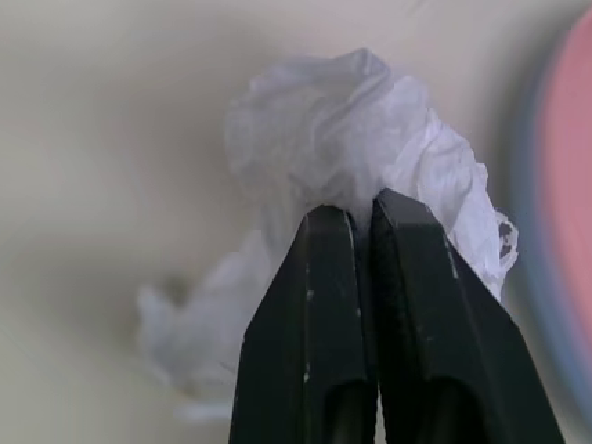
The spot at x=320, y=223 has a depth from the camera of 0.082 meters.
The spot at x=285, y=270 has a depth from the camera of 0.075 meters.
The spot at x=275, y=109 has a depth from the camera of 0.108 meters.
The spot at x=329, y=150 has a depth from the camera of 0.094 meters.
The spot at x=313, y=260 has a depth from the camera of 0.073 meters.
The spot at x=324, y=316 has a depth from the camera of 0.065 meters.
